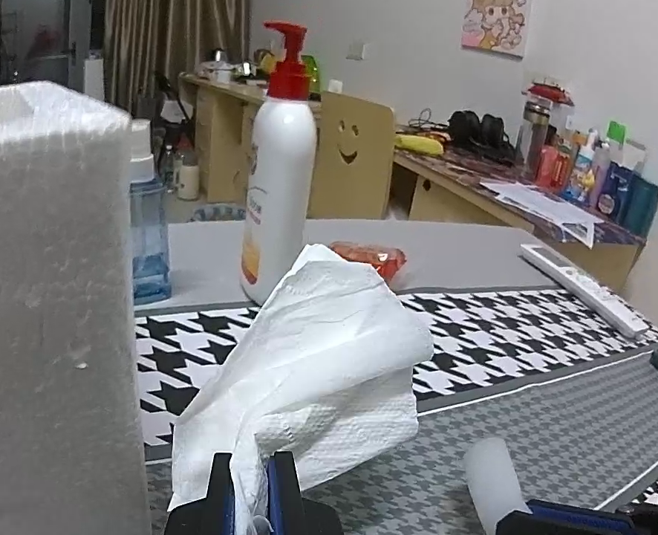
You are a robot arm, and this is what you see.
Is the surface at (562, 441) or the surface at (521, 88) the nearer one?
Answer:
surface at (562, 441)
From the camera's point of view, which is nearer: the surface at (321, 78) or the surface at (555, 157)?
Answer:
surface at (555, 157)
the camera and the surface at (431, 250) less than 33 cm apart?
Answer:
no
Seen from the camera, which is farther off, the surface at (458, 276) or the surface at (352, 19)?
Answer:
surface at (352, 19)
How far is it from the surface at (555, 157) over to the surface at (562, 441) (centimeters)? Leave out the unit.
Answer:
108.7
How far is the surface at (431, 250) away from the surface at (521, 88) (centimeters)? Leave out the unit.
Answer:
117.7
